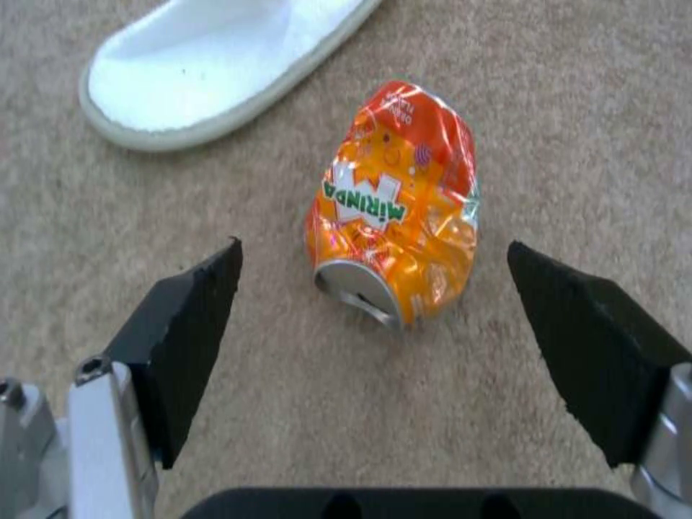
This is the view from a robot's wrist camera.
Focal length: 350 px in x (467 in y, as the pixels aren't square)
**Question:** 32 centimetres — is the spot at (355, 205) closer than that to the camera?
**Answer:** Yes

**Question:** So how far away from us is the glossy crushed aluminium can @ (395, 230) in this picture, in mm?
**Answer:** Around 179 millimetres

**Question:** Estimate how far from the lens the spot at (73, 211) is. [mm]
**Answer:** Around 227 millimetres

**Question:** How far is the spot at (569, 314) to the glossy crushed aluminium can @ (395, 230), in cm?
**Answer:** Around 9.4 centimetres

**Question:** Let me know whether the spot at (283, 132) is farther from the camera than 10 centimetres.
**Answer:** Yes

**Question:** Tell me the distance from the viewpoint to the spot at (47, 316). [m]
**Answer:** Around 0.202 metres

